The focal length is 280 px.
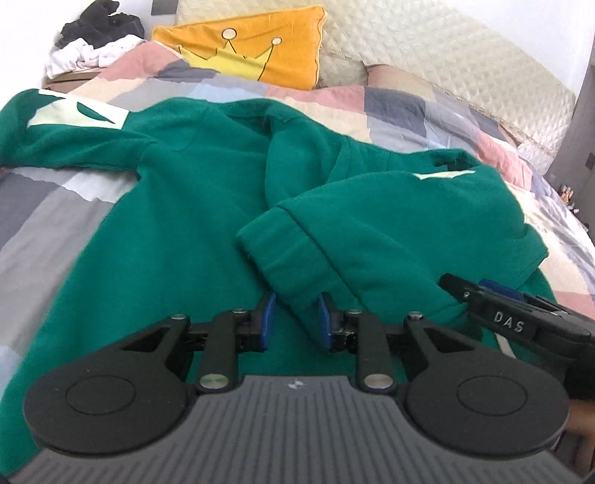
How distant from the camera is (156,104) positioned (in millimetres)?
382

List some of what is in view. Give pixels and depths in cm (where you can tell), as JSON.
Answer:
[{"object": "green sweatshirt", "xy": [186, 231], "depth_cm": 19.0}, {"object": "bed", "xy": [56, 238]}]

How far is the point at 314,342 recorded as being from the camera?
0.164 metres

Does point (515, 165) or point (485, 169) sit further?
point (515, 165)

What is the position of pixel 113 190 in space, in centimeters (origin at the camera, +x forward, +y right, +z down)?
(25.6, -20.4, -4.7)

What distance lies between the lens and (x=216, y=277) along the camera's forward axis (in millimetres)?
175

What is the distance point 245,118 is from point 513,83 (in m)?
1.127

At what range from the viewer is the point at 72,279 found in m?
0.135

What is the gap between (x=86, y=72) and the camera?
652 millimetres

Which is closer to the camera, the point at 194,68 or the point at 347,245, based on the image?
the point at 347,245

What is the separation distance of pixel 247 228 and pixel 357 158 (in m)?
0.176

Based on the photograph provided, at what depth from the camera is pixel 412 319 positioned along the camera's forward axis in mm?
95

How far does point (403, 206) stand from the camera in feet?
0.833

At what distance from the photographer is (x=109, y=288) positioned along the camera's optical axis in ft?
0.475

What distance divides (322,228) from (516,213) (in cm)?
33.7

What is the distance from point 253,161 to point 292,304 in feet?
0.651

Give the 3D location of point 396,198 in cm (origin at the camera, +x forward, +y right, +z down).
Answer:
(25.5, 9.5, -3.4)

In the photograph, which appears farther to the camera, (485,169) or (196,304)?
(485,169)
